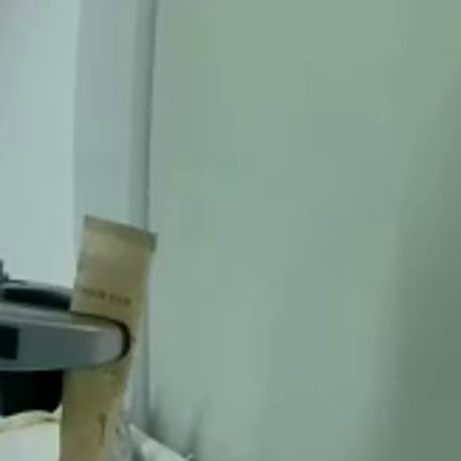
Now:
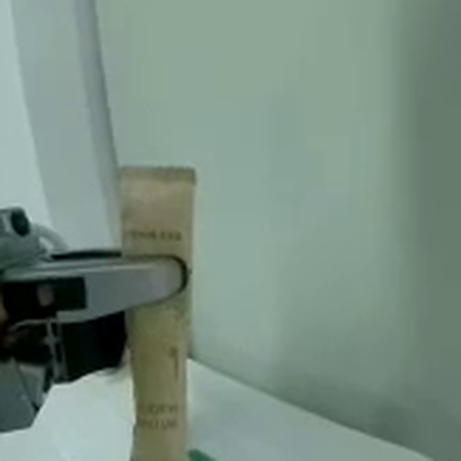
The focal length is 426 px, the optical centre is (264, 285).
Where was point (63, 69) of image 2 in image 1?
[112, 169]
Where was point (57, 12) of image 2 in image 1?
[115, 114]
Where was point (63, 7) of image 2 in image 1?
[121, 110]
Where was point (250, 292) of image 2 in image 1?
[265, 413]
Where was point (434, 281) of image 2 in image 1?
[440, 436]
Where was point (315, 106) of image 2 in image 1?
[357, 273]
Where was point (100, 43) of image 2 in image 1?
[149, 151]
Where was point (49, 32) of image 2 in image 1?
[104, 132]
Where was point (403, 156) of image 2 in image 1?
[429, 333]
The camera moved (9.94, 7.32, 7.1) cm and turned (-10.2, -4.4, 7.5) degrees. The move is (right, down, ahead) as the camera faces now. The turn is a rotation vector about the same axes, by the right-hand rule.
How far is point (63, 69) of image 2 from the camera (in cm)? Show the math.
In image 1: (112, 169)
Lens distortion: too large to triangulate
Depth ≈ 72.4 cm
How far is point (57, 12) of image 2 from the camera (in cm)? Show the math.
In image 1: (115, 114)
Lens distortion: too large to triangulate
Depth ≈ 68.9 cm
